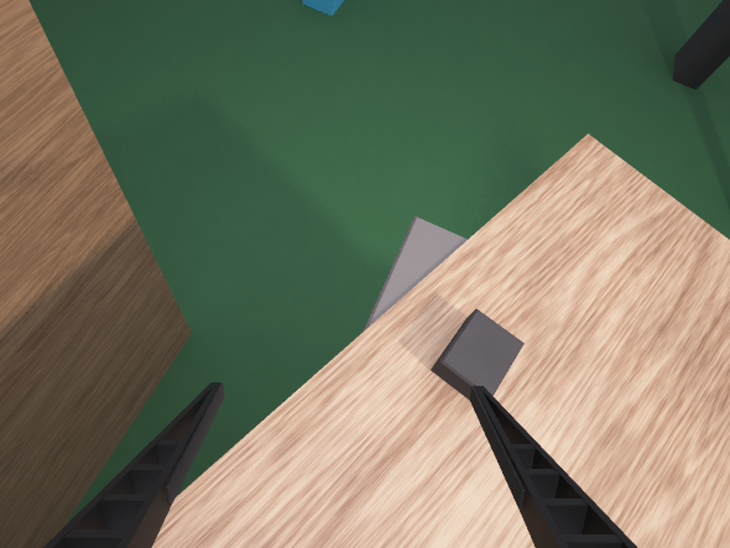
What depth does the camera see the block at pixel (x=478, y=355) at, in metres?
approx. 0.280 metres
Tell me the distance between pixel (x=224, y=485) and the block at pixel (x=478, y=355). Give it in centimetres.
approx. 16.6 centimetres
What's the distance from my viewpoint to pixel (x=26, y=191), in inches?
approx. 16.2 inches
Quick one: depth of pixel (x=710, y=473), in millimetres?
approx. 293 millimetres
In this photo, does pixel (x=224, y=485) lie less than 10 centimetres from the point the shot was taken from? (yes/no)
no
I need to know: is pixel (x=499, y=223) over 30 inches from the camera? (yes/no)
no
